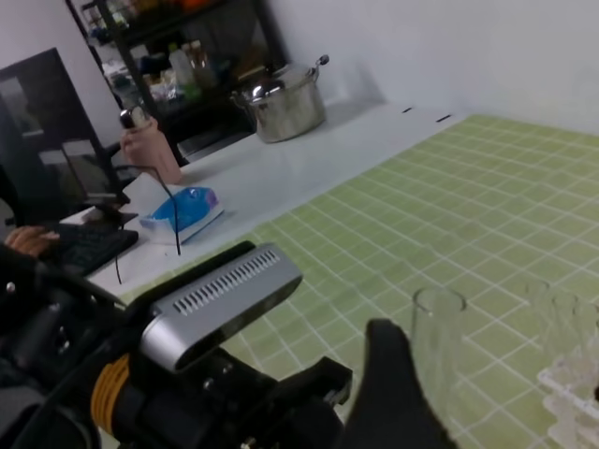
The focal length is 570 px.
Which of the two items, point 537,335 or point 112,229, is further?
point 112,229

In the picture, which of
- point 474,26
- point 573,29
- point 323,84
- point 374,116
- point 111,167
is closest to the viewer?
point 573,29

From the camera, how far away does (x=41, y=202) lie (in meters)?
1.48

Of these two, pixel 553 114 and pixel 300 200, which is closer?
pixel 553 114

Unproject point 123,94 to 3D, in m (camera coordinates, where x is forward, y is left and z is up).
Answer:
(2.708, 0.788, 0.687)

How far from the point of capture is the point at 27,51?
9.203ft

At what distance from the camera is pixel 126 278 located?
1053 mm

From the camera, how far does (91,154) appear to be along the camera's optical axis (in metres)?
1.19

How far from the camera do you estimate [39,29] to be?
9.226ft

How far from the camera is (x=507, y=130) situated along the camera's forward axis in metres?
1.03

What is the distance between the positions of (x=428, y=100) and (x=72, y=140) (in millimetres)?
786

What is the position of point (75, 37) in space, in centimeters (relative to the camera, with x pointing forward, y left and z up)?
(291.8, 109.0, 102.9)

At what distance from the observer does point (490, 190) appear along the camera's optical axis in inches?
33.90

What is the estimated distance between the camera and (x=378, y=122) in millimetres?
1370

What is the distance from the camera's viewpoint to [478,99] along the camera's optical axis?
1.13 meters

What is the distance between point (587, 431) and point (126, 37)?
5.856 feet

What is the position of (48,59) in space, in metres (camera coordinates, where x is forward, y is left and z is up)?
(1.113, 0.468, 0.351)

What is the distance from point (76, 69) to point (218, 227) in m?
2.23

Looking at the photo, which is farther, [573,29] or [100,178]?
[100,178]

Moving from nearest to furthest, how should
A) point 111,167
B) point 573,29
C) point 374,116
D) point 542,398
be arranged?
point 542,398 < point 573,29 < point 111,167 < point 374,116

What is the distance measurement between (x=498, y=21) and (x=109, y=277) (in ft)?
2.73

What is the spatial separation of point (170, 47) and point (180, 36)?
19.6cm

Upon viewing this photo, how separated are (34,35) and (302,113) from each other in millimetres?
1956
